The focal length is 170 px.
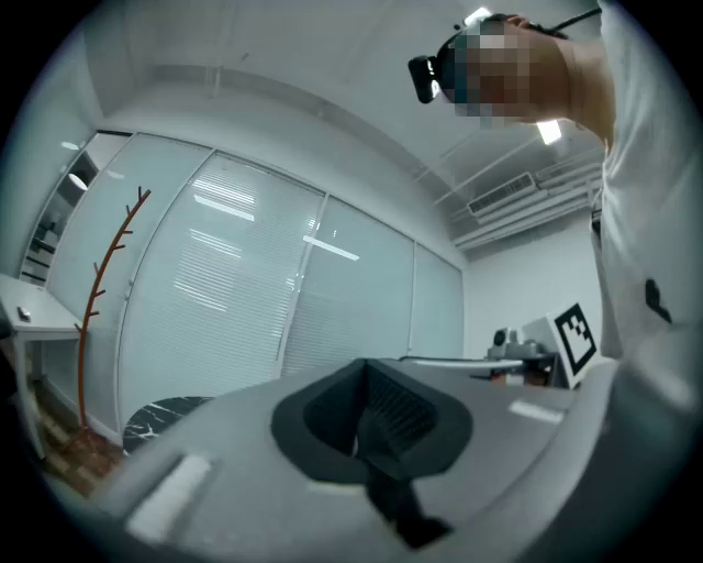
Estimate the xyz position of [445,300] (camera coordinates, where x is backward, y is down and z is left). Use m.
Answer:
(-2.127, 0.287, -1.271)

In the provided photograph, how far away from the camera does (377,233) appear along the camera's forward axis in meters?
1.768

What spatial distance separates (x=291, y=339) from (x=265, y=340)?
0.188m

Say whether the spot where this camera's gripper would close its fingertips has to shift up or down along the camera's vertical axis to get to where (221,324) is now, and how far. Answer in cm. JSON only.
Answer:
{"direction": "down", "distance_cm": 24.1}

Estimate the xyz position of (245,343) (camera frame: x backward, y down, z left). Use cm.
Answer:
(-94.9, 42.3, 72.2)

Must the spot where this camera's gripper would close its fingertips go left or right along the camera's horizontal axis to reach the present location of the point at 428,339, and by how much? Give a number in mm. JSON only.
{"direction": "right", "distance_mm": 888}

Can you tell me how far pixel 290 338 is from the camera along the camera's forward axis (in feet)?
3.681

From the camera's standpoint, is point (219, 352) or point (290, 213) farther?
point (290, 213)

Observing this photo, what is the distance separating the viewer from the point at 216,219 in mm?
1021

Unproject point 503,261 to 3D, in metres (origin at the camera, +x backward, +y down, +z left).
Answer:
(-2.073, -0.298, -2.348)

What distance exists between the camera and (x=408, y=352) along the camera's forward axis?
1.628m

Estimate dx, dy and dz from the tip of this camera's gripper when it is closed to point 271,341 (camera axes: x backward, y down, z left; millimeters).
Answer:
(-927, 370, 574)

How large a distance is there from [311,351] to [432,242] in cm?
211.3

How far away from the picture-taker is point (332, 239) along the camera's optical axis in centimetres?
147.7

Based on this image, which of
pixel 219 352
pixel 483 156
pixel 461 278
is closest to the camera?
pixel 219 352

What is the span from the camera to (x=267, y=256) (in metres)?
1.158

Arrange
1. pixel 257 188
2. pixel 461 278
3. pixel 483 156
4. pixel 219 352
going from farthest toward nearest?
pixel 461 278 > pixel 483 156 > pixel 257 188 > pixel 219 352

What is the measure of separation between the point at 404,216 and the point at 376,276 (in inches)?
40.86

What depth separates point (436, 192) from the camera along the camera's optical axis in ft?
8.297

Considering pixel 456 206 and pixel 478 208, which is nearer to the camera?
pixel 478 208

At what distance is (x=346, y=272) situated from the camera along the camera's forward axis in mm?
1474

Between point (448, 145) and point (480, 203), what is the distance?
98.0cm

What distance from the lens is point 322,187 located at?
153.5 centimetres

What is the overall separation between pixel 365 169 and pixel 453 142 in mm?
1283

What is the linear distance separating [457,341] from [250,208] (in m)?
2.934

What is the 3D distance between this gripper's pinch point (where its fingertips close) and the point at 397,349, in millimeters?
1645

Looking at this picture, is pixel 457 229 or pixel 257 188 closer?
pixel 257 188
